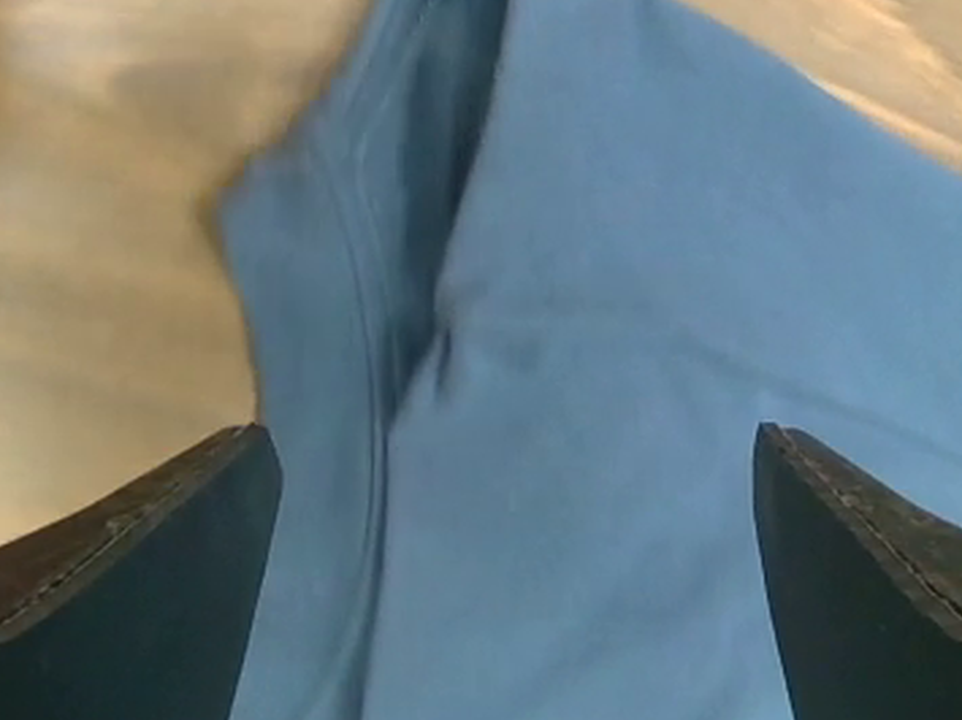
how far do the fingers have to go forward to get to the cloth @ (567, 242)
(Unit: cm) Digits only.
8.7
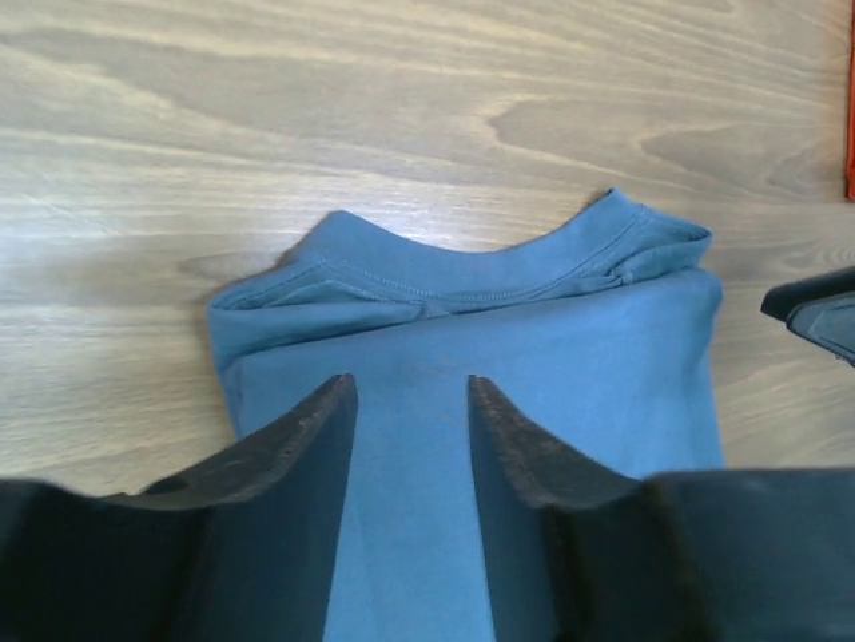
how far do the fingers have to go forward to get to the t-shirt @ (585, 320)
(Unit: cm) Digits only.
9.4
